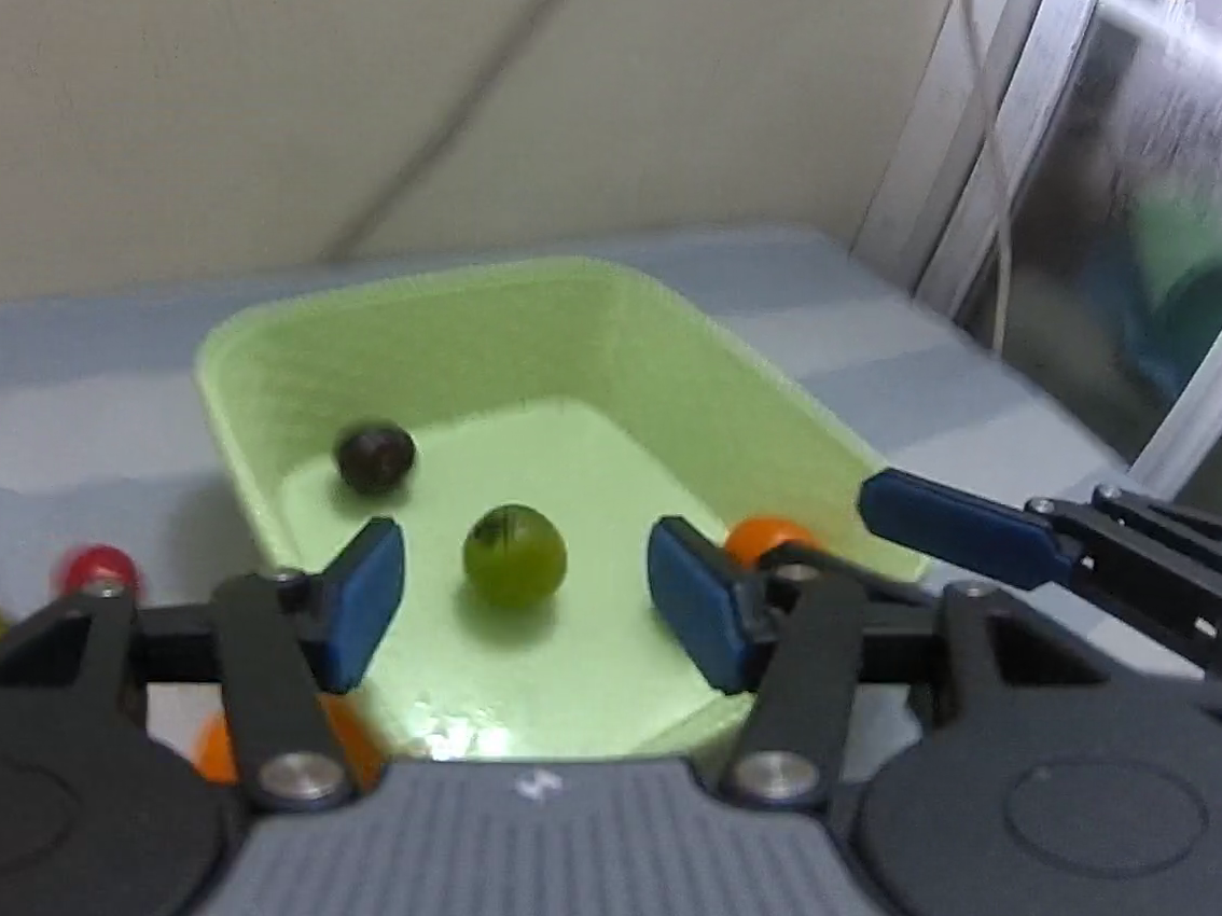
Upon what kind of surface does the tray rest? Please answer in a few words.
A striped surface
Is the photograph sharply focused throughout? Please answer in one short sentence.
No, parts of the photograph are blurry.
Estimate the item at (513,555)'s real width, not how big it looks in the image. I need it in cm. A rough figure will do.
Approximately 3cm.
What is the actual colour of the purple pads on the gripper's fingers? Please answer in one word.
Blue
